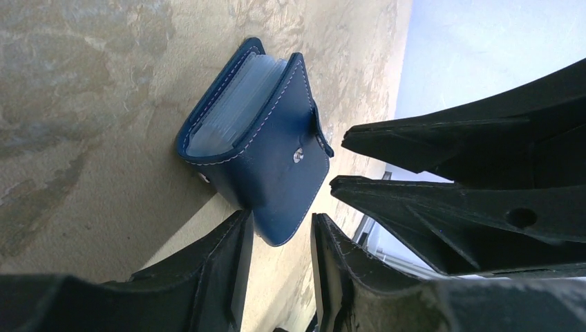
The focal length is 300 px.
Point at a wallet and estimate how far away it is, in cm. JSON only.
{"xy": [257, 150], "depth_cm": 12.8}
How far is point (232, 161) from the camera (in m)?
0.118
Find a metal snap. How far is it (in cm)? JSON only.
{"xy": [298, 155], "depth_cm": 16.7}
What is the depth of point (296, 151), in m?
0.163
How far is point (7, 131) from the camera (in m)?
0.076
